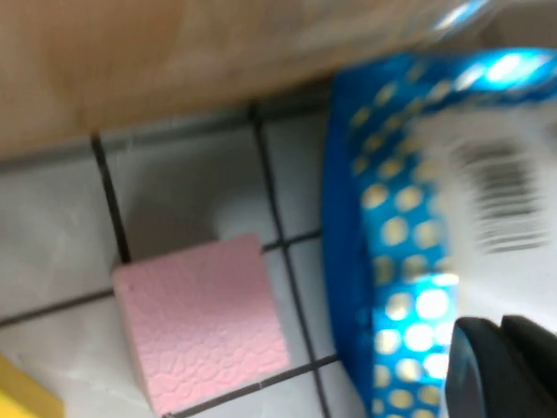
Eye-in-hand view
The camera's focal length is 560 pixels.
Query: What's the spatial distance between the point at (x=496, y=200) and the point at (x=205, y=330) (metres)? Leave out the unit.
Result: 0.087
Query: From where this photo was taken, how far away is the point at (x=35, y=252) (metres)? Leave out the unit.
Result: 0.160
Query: How far into the scene is the point at (x=496, y=200), counting from the camera (metres)? Leave out the unit.
Result: 0.157
